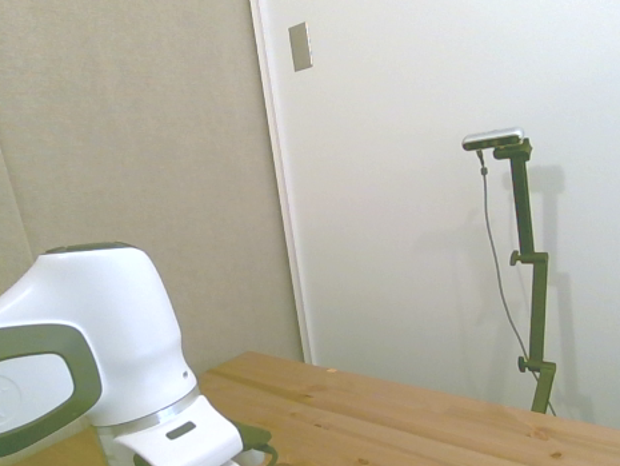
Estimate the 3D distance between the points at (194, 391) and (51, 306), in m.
0.12
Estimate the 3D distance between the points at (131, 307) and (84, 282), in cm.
3.6
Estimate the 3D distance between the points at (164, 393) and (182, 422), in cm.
2.6
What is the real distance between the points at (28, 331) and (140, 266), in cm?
8.6
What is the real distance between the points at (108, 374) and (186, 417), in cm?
6.6
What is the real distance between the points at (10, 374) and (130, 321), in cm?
8.1
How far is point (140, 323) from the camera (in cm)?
37.8
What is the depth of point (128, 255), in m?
0.38
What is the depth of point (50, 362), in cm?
33.8
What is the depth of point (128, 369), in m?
0.38
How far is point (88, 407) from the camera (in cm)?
36.0
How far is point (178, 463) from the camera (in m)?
0.35
